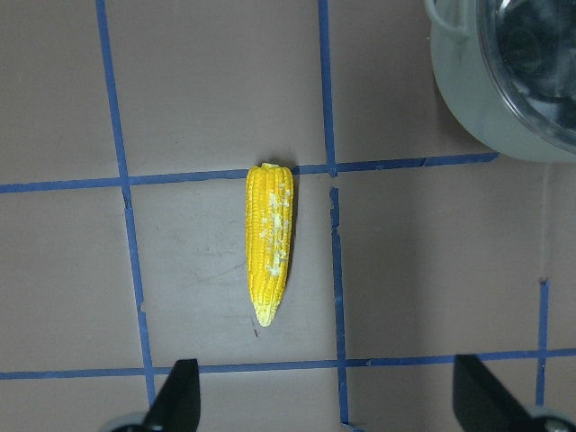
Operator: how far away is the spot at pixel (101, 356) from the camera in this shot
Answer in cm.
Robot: 51.9 centimetres
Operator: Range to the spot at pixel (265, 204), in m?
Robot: 0.432 metres
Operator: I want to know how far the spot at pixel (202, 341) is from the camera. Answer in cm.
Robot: 51.1 centimetres
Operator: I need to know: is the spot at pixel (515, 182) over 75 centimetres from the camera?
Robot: No
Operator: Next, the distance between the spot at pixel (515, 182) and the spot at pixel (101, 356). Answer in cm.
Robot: 53.5 centimetres
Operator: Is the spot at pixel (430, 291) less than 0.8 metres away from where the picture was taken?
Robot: Yes
